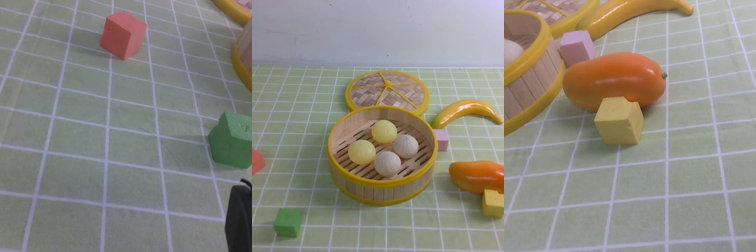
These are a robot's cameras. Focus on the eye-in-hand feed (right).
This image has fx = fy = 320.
(1) What's the camera's distance to the surface at (754, 19)?
(a) 40.1cm
(b) 11.4cm
(c) 6.0cm
(d) 21.3cm
Solution: (a) 40.1cm
(2) Pick the farther one: the surface at (648, 99) or the surface at (619, 41).
(a) the surface at (648, 99)
(b) the surface at (619, 41)
Solution: (b) the surface at (619, 41)
(3) What's the 3D distance the surface at (512, 100) to the surface at (619, 41)?
(a) 9.0cm
(b) 34.6cm
(c) 68.1cm
(d) 17.6cm
Solution: (d) 17.6cm
(4) Camera distance of the surface at (555, 235)?
(a) 36.3cm
(b) 25.0cm
Solution: (b) 25.0cm
(5) How far apart, point to point, are the surface at (754, 19) and the surface at (555, 235)?
(a) 22.5cm
(b) 34.5cm
Solution: (b) 34.5cm
